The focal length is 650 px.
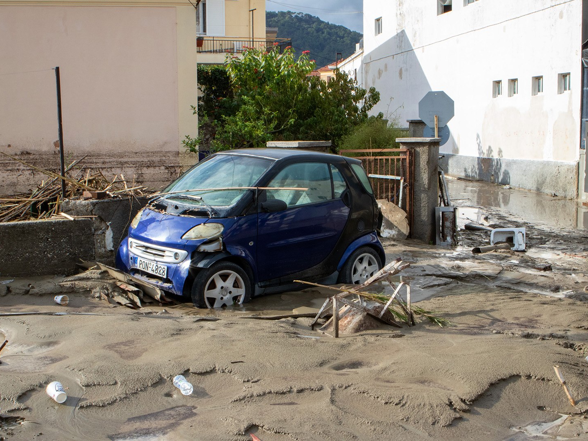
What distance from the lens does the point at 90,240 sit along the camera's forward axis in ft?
25.4

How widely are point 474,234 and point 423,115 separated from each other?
4.02 m

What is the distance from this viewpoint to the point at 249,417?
3727 millimetres

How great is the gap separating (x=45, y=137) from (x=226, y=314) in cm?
915

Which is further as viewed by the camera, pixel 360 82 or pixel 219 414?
pixel 360 82

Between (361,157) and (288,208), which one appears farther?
(361,157)

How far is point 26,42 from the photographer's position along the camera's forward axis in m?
13.6

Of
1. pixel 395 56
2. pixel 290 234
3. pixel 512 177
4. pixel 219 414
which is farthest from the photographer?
pixel 395 56

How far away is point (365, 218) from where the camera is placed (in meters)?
7.75

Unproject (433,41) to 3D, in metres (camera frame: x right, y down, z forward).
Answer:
(5.88, -7.58, 27.44)

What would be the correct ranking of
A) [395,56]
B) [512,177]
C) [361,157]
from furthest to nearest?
[395,56]
[512,177]
[361,157]

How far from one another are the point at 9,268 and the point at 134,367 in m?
3.54

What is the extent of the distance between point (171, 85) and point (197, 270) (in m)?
8.63

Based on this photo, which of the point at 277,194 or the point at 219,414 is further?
the point at 277,194

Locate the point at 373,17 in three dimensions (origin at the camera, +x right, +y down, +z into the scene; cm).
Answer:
(423, -1074, 3444)

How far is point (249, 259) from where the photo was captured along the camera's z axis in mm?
6703

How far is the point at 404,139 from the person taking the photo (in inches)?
430

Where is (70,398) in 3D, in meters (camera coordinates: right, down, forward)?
(-1.33, 1.06, 3.91)

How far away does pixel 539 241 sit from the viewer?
11.5m

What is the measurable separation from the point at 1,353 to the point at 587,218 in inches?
515

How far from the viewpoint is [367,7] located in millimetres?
35441

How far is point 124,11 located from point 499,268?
9555 millimetres

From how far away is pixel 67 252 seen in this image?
7569 millimetres
